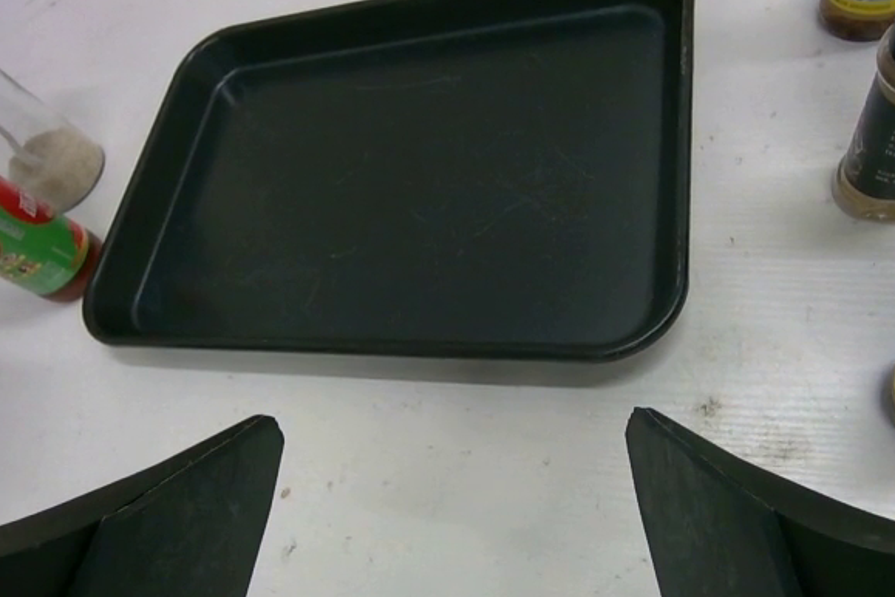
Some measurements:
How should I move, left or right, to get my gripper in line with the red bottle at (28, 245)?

left

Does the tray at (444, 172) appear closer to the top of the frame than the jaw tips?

yes

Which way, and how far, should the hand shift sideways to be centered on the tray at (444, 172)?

0.9 centimetres left

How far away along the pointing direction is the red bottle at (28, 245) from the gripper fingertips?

around 19.6 centimetres

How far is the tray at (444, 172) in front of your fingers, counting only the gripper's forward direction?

around 21.3 centimetres

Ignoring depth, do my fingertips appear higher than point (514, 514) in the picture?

yes

